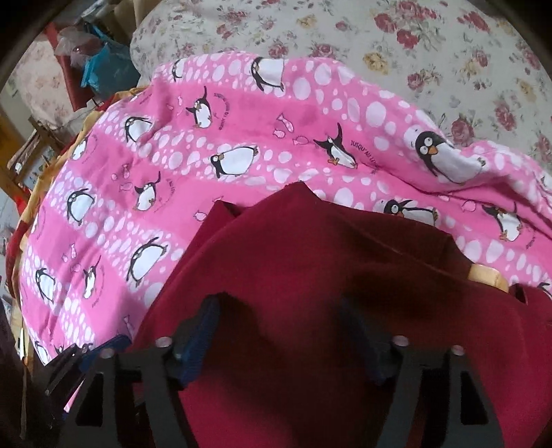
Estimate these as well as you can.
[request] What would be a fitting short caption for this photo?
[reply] Gripper over fabrics on a bed
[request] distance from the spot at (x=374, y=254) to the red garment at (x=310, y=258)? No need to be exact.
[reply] approx. 4 centimeters
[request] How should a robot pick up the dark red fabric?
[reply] Pinch a raised fold and lift gently
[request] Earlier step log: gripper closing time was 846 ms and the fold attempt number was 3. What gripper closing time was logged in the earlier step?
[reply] 846 ms
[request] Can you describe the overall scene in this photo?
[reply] Black gripper parts reach in from the bottom of the view over a dark red piece of fabric. Under it is a pink cloth with white spots and penguins, and behind that is a pale fabric with a floral pattern. Some cluttered items can be seen at the upper left.
